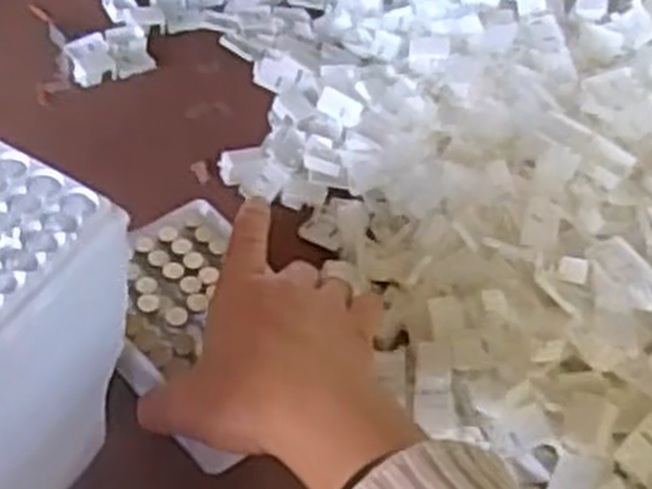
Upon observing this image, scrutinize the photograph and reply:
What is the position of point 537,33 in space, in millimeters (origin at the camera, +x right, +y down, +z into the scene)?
(120, -122, 619)

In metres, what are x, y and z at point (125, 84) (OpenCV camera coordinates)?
(-0.134, -0.107, 0.681)

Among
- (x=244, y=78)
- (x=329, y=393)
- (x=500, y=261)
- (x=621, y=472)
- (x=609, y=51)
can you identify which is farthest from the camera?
(x=244, y=78)

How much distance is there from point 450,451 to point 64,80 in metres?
0.413

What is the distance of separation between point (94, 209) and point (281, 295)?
118 mm

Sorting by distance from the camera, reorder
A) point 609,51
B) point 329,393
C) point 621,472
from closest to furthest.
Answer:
point 329,393 < point 621,472 < point 609,51

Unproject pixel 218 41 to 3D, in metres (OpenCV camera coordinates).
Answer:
(-0.076, -0.142, 0.717)

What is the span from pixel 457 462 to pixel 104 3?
486mm

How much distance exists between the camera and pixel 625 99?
22.61 inches

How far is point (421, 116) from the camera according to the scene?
0.590 meters

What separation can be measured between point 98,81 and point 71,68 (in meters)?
0.021

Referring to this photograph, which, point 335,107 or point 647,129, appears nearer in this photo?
point 647,129

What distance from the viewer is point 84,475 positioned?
18.66 inches

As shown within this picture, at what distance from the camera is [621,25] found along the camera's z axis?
24.33 inches

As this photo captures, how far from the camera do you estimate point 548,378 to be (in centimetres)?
51.2

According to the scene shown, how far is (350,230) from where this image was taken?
59.1cm

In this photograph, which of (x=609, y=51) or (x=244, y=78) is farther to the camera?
(x=244, y=78)

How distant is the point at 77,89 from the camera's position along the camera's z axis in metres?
0.669

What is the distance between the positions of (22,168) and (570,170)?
0.961ft

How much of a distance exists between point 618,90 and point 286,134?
0.630ft

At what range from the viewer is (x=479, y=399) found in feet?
1.655

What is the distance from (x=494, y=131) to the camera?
1.961ft

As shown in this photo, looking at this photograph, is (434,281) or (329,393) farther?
(434,281)
